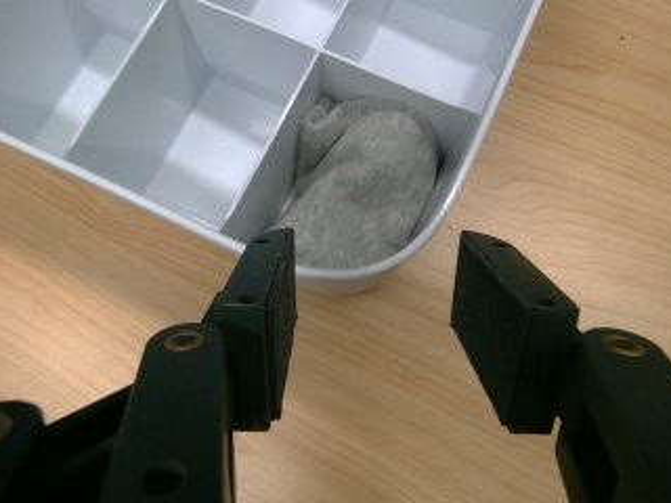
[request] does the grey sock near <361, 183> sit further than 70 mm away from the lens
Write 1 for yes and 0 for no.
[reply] 1
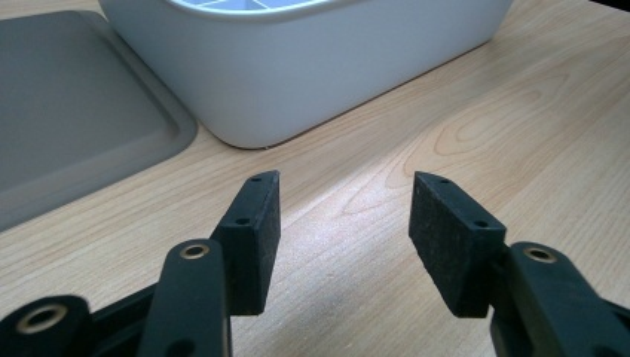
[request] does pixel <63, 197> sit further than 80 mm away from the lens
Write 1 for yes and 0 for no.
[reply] 1
